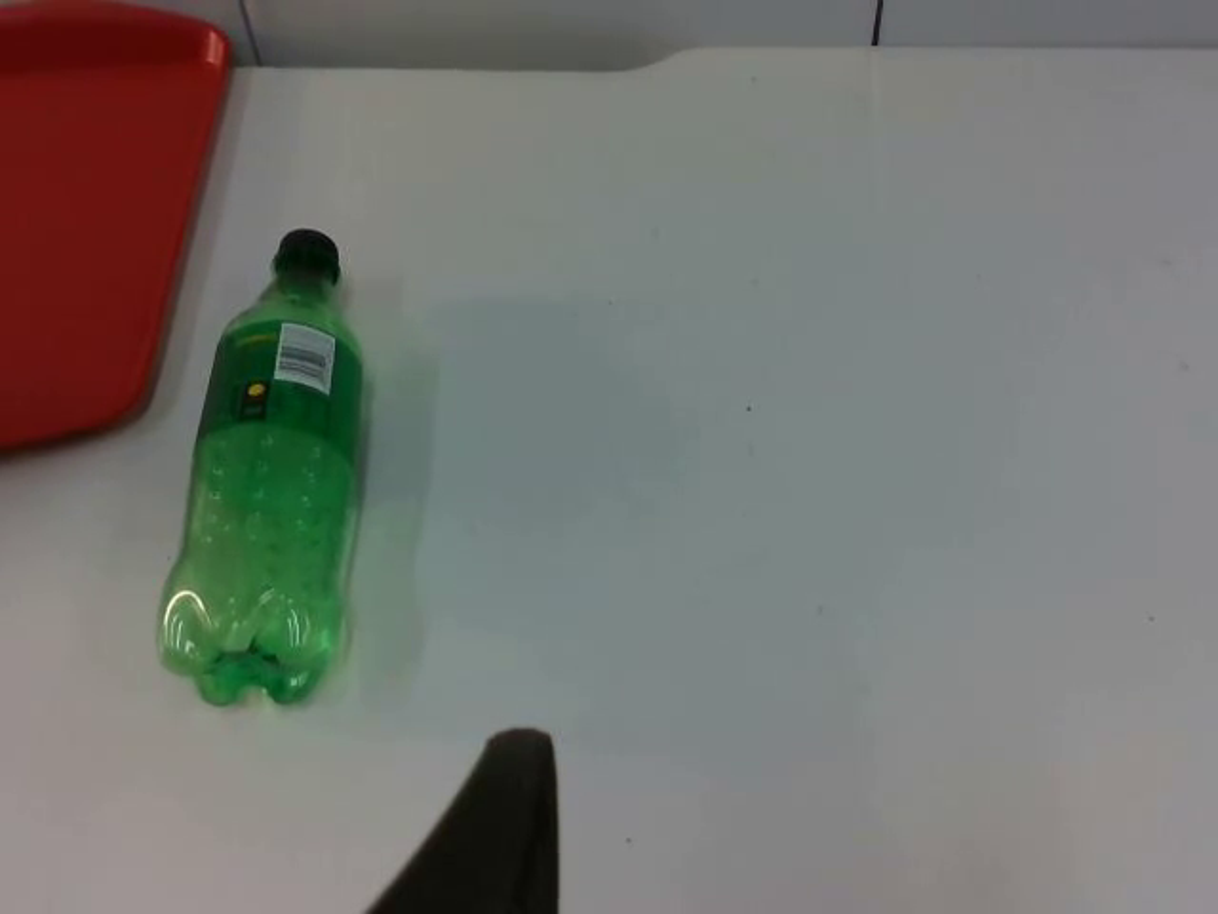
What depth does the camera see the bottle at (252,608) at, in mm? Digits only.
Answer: 419
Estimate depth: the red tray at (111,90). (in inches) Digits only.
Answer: 28.4
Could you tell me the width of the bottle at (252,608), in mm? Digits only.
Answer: 61
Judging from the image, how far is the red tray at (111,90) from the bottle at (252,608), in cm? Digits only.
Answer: 45.6
